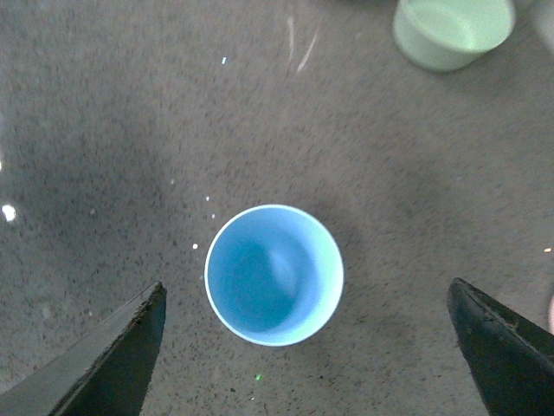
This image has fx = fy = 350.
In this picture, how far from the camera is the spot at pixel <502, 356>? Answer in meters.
0.079 m.
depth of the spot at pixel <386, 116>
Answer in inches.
13.9 in.
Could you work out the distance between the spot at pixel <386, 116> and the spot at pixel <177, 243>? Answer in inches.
9.5 in.
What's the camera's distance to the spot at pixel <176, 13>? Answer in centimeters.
34.8 cm.
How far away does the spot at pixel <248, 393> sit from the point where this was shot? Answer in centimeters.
25.5 cm.
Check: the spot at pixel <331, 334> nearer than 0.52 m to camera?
Yes.
